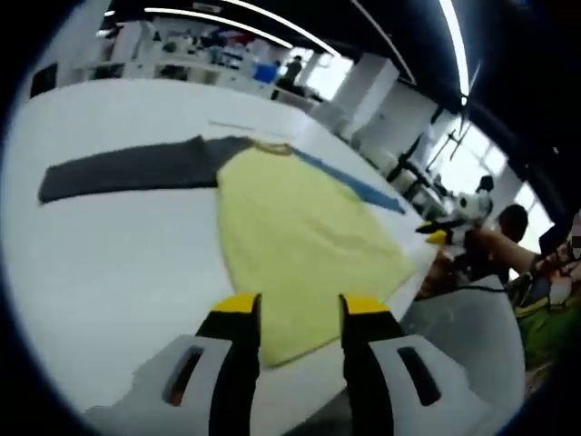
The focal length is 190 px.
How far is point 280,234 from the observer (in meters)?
0.26

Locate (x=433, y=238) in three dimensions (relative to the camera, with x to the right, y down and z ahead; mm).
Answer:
(277, 52, 322)

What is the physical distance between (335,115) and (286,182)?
2.62 meters

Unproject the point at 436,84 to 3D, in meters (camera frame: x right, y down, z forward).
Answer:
(3.075, -2.876, 2.709)

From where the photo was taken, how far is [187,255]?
6.67 inches

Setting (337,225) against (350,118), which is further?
(350,118)

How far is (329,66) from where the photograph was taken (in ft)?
14.16

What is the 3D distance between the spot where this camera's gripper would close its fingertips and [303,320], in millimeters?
82

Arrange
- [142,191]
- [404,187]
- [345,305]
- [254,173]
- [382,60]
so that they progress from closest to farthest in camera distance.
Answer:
1. [345,305]
2. [142,191]
3. [254,173]
4. [404,187]
5. [382,60]

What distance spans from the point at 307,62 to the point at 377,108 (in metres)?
2.90

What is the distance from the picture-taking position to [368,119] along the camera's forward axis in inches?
157.53

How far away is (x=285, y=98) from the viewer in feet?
8.56

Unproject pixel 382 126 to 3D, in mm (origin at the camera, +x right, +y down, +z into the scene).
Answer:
(2150, -2200, 4225)

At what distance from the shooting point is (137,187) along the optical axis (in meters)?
0.18

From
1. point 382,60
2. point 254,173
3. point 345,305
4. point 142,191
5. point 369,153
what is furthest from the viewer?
point 369,153

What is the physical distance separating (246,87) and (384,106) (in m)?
3.79

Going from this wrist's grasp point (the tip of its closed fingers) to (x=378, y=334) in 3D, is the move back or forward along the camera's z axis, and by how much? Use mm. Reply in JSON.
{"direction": "back", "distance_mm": 60}

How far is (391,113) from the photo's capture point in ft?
13.12

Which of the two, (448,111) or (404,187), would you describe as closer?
(404,187)

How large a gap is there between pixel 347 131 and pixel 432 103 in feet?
7.94

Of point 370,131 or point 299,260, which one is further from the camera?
point 370,131

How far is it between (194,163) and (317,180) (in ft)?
0.87

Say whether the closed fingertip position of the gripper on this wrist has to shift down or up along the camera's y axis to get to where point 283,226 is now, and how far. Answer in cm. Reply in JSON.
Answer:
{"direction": "up", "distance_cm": 3.2}

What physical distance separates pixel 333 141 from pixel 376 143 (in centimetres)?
420.2

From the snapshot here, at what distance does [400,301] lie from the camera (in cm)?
26.6

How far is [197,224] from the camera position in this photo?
7.99 inches

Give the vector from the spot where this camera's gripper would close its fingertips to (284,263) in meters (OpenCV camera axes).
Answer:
(-0.014, 0.010, 0.099)
